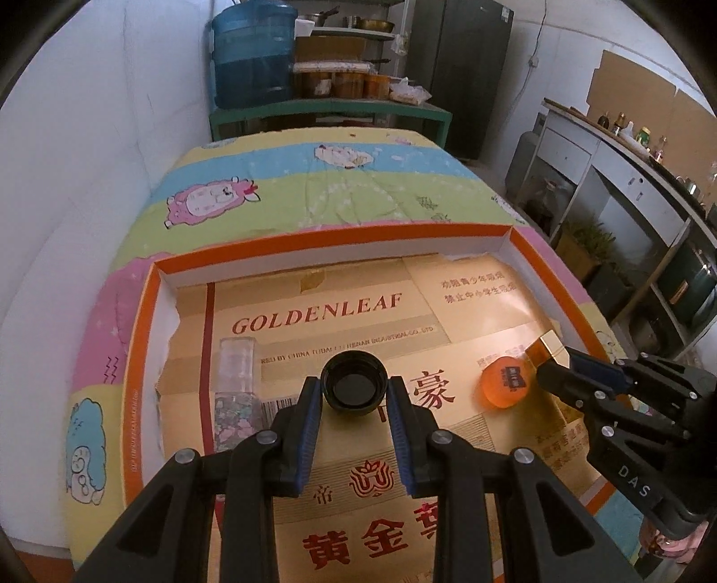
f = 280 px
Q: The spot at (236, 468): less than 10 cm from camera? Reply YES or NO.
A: YES
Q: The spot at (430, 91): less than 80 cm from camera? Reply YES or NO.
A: NO
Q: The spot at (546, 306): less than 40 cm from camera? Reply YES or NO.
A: YES
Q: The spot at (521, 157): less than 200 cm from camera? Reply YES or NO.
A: YES
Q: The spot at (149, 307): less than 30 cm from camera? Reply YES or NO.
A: YES
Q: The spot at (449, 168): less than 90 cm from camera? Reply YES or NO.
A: YES
